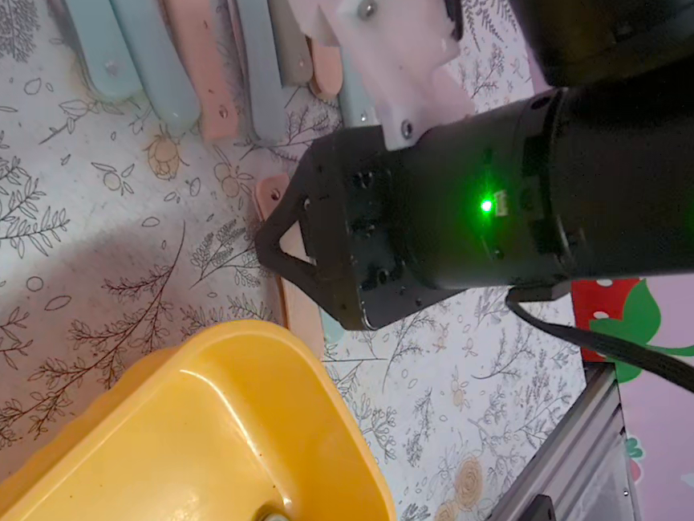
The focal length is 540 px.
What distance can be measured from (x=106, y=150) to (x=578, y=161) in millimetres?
187

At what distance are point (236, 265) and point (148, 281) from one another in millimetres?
50

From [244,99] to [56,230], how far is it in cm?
12.3

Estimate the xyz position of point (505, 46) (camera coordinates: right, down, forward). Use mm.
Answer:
(131, -166, 509)

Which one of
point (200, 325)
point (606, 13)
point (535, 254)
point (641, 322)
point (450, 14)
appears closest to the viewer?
point (606, 13)

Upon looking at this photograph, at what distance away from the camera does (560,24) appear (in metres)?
0.133

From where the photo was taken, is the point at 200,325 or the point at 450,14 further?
the point at 200,325

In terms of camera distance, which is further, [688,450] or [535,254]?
[688,450]

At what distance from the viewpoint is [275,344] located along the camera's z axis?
22.0 cm

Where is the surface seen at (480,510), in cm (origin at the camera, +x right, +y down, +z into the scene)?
(10.6, 19.1, 42.6)

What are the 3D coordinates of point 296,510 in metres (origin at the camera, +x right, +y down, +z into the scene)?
(-0.029, 0.129, 0.280)

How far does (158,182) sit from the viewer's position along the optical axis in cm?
25.3

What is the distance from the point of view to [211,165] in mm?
276

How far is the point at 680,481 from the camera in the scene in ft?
2.075

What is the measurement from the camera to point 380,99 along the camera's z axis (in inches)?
7.95

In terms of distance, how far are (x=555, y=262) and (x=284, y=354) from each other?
4.39 inches

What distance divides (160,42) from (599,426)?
562 mm

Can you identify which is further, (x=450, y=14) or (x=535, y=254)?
(x=450, y=14)

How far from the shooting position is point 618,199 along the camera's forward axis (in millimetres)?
151

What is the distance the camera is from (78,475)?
206mm

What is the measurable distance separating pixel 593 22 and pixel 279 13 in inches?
8.48

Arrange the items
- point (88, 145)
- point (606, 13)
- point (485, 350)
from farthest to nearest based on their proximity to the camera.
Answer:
point (485, 350)
point (88, 145)
point (606, 13)

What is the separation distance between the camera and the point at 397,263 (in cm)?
20.4
